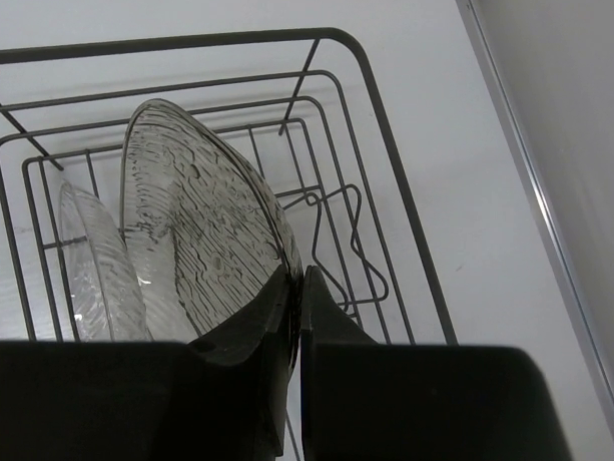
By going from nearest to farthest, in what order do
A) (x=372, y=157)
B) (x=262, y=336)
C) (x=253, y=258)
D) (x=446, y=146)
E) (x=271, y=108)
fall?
1. (x=262, y=336)
2. (x=253, y=258)
3. (x=271, y=108)
4. (x=372, y=157)
5. (x=446, y=146)

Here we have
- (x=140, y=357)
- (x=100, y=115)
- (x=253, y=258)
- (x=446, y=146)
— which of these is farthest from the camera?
(x=446, y=146)

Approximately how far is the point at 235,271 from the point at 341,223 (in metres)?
0.18

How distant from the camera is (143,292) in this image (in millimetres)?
200

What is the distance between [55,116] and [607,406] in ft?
1.96

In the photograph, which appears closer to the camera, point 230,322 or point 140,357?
point 140,357

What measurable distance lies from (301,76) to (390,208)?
14.7 centimetres

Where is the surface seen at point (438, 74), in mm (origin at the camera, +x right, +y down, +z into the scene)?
(139, -165, 409)

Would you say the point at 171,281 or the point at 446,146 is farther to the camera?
the point at 446,146

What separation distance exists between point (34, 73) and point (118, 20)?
0.259 feet

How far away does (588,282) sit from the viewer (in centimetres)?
44.1

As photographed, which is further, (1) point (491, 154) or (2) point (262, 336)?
(1) point (491, 154)

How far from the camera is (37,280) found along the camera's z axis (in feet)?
0.92

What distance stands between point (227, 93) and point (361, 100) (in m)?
0.13

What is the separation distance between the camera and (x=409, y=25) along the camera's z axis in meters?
0.41

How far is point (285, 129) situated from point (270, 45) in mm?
83

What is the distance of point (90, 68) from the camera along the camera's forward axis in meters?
0.31

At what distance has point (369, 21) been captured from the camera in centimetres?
39.5

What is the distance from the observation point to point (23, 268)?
10.94 inches

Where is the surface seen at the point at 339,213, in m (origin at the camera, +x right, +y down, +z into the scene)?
(0.028, -0.015, 0.348)

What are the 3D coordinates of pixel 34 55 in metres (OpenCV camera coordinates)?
(-0.139, -0.089, 0.199)

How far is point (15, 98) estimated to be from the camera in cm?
29.3

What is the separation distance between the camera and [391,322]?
1.137ft
